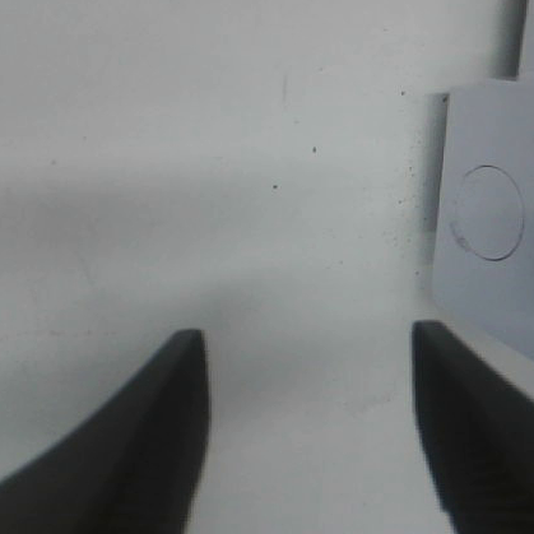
[request] If we drive the gripper forward 8.9 inches, do the fingertips go past the point where they'd be even with the round button?
A. No B. Yes
[reply] B
[request] Should the gripper translate right or left in the image frame to decrease separation from the round button?
A. right B. left
[reply] A
